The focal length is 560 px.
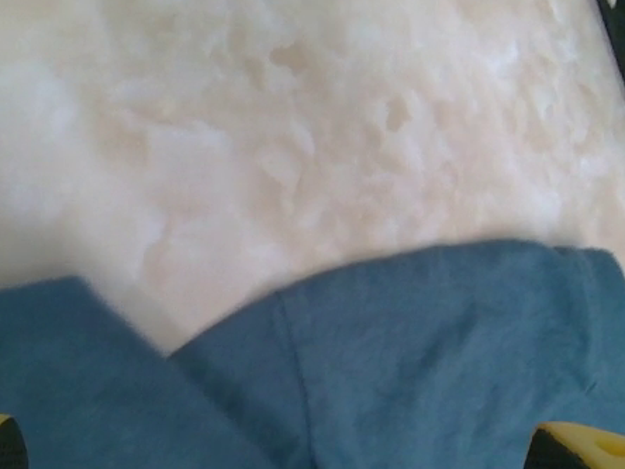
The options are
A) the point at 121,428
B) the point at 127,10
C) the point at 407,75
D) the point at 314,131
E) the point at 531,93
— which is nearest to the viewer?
the point at 121,428

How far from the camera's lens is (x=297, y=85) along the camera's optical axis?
0.624 feet

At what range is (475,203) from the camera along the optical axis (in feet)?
0.763

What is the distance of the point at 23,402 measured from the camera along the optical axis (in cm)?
12.6

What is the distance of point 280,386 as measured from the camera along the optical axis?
17.3cm

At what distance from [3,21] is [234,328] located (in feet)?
0.348

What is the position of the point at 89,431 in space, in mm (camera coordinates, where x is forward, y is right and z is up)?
(131, -55, -48)

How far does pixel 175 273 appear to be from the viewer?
0.160 metres

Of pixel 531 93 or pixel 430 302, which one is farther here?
pixel 531 93

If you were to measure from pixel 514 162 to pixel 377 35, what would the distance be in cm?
8.5

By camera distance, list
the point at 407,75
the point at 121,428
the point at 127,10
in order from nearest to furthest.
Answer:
1. the point at 121,428
2. the point at 127,10
3. the point at 407,75

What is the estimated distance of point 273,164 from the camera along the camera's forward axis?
182mm

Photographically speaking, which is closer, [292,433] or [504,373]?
[292,433]

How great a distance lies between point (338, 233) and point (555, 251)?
0.347 ft

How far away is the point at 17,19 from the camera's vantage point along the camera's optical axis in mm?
142

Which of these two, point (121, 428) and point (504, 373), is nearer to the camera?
point (121, 428)

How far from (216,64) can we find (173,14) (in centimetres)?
1.9

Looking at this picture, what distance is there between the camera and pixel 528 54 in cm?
26.1

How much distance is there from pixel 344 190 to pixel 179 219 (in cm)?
6.2

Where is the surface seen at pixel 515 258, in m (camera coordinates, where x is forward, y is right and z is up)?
(0.230, 0.082, -0.010)

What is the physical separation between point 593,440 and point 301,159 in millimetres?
126

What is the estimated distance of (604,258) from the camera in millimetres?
245

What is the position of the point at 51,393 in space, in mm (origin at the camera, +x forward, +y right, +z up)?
(129, -64, -39)
